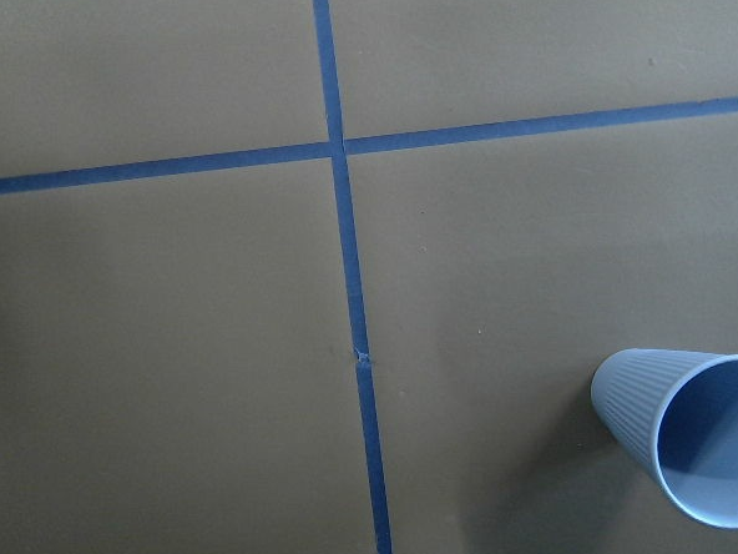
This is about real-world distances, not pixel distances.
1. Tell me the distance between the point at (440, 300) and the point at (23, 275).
26.2 centimeters
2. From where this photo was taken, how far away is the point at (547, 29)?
37.0 centimeters
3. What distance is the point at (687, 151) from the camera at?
37.2 centimeters
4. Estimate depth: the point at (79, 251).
36.5 centimeters
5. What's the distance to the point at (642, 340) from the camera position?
37.4 centimeters
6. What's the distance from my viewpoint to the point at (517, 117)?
37.0 centimeters
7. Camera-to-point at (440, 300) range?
37.1 centimeters
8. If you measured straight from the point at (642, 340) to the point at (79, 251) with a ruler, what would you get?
36.3 centimeters
